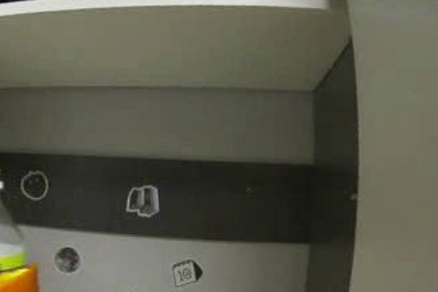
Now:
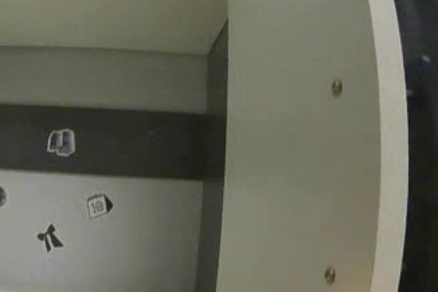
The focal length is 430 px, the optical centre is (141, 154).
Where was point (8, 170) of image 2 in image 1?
[82, 231]
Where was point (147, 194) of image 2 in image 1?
[243, 261]
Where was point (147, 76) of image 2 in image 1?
[243, 119]
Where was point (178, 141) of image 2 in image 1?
[279, 199]
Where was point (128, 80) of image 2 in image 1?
[220, 124]
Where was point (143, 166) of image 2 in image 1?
[240, 228]
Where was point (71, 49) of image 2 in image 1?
[151, 88]
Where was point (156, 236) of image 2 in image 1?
out of view
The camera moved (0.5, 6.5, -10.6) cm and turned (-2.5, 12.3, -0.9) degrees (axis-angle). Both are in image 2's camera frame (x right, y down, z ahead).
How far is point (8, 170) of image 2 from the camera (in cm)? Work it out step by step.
In image 1: (82, 231)
Lens distortion: too large to triangulate
Depth ≈ 65.8 cm
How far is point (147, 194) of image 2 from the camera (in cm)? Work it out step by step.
In image 1: (243, 261)
Lens distortion: too large to triangulate
Depth ≈ 65.7 cm
